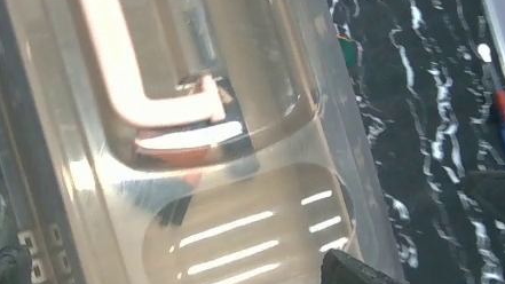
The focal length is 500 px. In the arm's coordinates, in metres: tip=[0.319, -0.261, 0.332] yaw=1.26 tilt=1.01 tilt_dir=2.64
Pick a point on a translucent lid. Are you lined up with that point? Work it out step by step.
Translucent lid: pixel (212, 186)
Spot straight below the gripper: (112, 256)
Error right in the image ≈ 0.054 m
Error up in the image ≈ 0.038 m
Image right, in the arm's axes = (cos(yaw), sin(yaw)) = (cos(1.26), sin(1.26)) = (0.306, 0.952)
Image up, in the arm's axes = (-sin(yaw), cos(yaw)) = (-0.952, 0.306)
Move = error right · image right + error up · image up = 0.054 · (0.306, 0.952) + 0.038 · (-0.952, 0.306) = (-0.020, 0.063) m
New position = tip + move = (0.319, -0.261) + (-0.020, 0.063) = (0.299, -0.198) m
Length of the move = √((-0.020)² + 0.063²) = 0.066 m
Lined up (within 0.02 m)? 0.066 ≥ 0.02, so no
